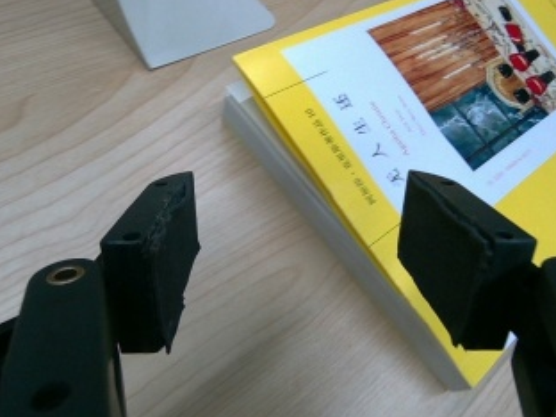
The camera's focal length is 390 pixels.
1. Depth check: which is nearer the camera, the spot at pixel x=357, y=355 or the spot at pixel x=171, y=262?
The spot at pixel x=171, y=262.
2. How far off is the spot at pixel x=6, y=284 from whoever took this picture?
13.2 cm.
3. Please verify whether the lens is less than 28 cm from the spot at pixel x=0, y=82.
Yes.
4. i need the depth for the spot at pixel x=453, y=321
8.4 cm.
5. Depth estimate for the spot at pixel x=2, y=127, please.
16.1 cm.
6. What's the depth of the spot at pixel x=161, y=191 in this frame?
9.4 cm.
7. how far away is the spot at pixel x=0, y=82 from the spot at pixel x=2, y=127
2.6 cm.
